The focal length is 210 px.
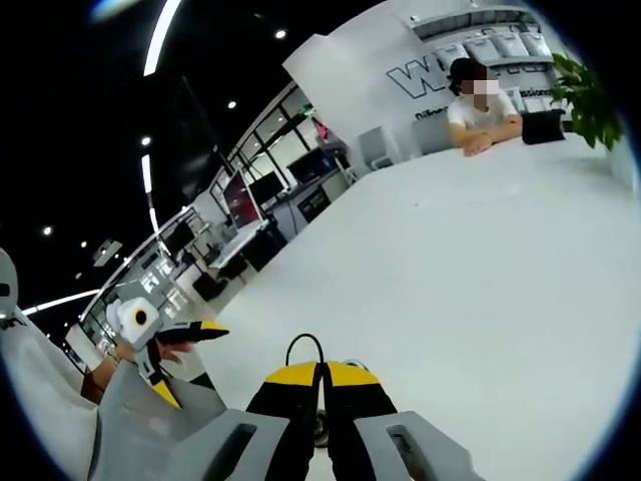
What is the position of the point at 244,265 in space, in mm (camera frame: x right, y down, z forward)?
(-1424, 156, 3706)

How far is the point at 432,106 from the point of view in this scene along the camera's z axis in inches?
63.81

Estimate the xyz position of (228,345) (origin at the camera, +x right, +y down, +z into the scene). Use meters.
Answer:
(-0.209, 0.198, 0.412)

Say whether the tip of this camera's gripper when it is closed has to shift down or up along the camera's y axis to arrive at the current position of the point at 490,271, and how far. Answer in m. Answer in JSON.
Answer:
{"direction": "up", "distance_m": 0.042}

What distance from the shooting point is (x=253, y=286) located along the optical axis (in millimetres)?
628

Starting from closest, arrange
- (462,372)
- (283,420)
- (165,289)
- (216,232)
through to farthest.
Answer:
1. (283,420)
2. (462,372)
3. (165,289)
4. (216,232)

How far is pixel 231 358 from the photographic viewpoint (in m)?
0.36

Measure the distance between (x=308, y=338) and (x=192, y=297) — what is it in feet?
12.76

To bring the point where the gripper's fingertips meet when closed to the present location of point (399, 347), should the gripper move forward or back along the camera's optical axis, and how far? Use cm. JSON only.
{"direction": "forward", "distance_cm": 9.2}

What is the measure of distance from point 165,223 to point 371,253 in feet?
19.55

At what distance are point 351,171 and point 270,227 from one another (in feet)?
6.12

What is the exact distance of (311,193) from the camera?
7.603 ft

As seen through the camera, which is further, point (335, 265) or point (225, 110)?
point (225, 110)

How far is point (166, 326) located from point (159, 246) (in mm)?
5688

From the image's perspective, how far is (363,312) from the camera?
301mm

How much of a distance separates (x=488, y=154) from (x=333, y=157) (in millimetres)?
2157

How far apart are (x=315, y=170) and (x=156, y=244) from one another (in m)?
4.59

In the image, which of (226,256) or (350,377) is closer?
(350,377)

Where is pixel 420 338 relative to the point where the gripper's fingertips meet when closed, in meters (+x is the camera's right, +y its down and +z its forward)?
(0.108, 0.032, 0.086)

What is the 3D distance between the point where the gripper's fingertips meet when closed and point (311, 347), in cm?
18.3

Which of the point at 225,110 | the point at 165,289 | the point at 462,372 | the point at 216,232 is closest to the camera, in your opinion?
the point at 462,372

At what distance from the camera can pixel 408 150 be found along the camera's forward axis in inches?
79.99

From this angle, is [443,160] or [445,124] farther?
[445,124]

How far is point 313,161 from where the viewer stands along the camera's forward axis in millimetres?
2919

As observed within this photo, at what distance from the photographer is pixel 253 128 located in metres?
3.36

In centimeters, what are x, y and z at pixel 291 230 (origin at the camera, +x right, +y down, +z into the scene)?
(-32.6, -27.3, 223.5)

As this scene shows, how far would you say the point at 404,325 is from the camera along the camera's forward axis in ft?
0.79
